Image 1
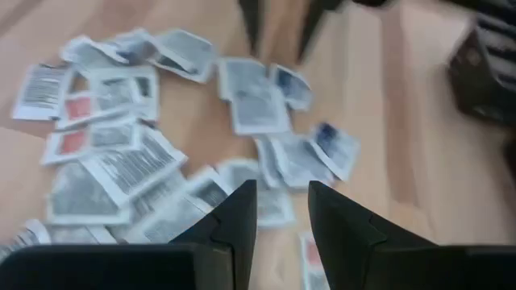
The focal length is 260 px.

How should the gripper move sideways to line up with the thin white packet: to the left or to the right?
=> left
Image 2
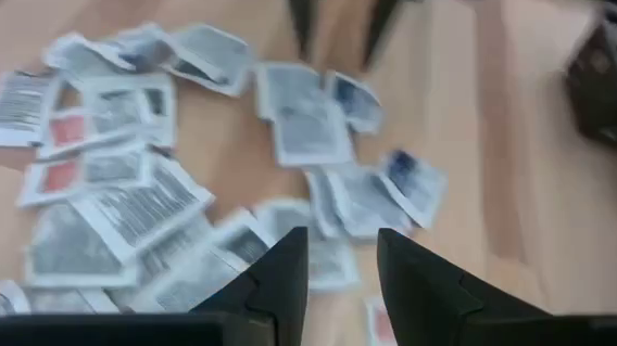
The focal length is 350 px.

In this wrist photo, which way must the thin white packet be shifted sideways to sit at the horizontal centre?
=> right
